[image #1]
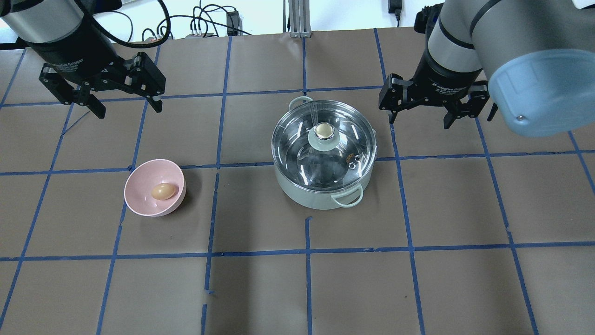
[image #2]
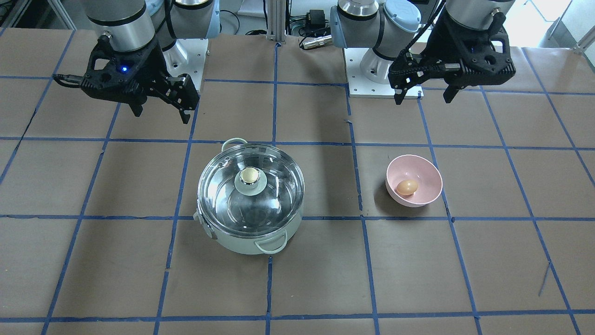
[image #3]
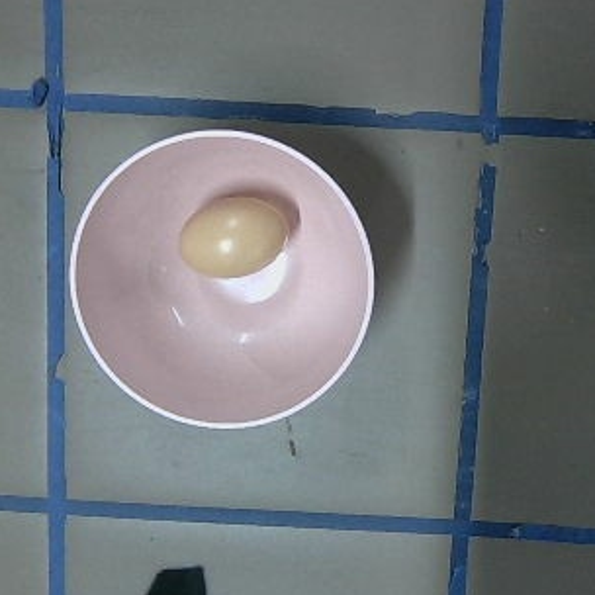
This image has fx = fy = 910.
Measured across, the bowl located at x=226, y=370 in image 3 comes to 14.7 cm.
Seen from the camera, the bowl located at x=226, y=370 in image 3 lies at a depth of 48.9 cm.
